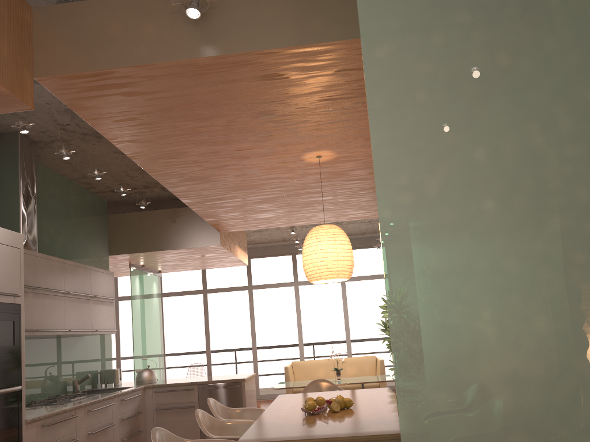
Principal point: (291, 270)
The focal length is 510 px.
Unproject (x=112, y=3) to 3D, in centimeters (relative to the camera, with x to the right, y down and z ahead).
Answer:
(-94, -140, 266)

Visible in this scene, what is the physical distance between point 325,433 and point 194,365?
28.6 ft

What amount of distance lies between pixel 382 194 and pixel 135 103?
2183mm

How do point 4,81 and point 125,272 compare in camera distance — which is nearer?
point 4,81

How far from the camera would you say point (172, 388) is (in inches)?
235

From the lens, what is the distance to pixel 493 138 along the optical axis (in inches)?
52.8

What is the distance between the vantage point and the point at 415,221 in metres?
1.33

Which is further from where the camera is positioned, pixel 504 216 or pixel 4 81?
pixel 4 81

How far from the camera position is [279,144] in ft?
12.6

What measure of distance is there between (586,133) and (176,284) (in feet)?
34.8

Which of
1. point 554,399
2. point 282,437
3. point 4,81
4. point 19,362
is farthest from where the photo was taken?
point 19,362

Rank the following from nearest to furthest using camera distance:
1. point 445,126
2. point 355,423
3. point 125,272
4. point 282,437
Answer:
point 445,126
point 282,437
point 355,423
point 125,272

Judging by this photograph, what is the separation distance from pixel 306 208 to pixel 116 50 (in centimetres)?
344

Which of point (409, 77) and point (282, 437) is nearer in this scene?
point (409, 77)

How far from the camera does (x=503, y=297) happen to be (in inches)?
50.8

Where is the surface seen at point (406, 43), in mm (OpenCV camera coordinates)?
(316, -623, 1394)

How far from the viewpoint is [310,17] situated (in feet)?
8.38

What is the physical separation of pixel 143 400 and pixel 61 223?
2.25 m

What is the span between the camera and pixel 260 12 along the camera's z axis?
2.58 m

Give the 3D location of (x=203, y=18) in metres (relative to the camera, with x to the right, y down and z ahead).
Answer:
(-0.45, -1.29, 2.60)

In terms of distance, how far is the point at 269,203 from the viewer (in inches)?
218

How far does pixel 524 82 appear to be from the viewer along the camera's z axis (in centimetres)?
135

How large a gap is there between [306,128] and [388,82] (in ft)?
7.36
